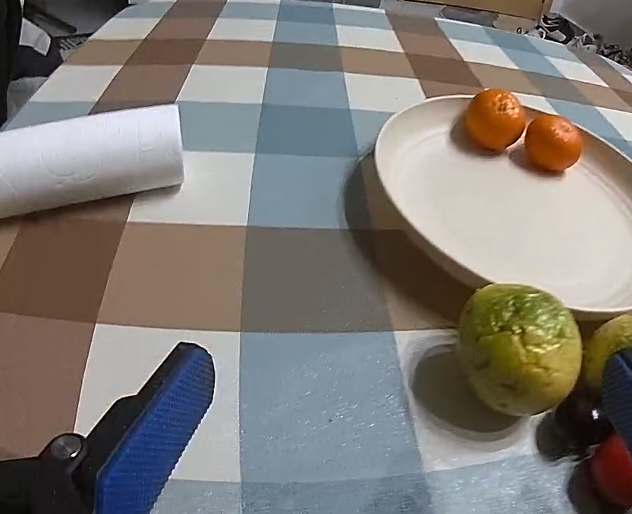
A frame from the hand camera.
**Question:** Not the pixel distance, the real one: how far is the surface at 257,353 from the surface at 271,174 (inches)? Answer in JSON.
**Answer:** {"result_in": 5.3}

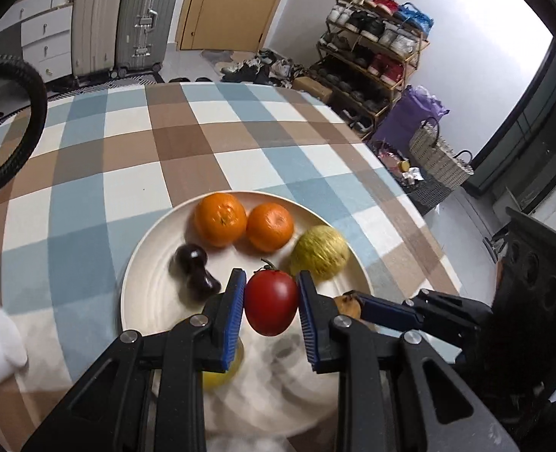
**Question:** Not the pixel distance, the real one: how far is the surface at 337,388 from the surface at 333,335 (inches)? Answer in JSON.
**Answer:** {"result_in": 6.2}

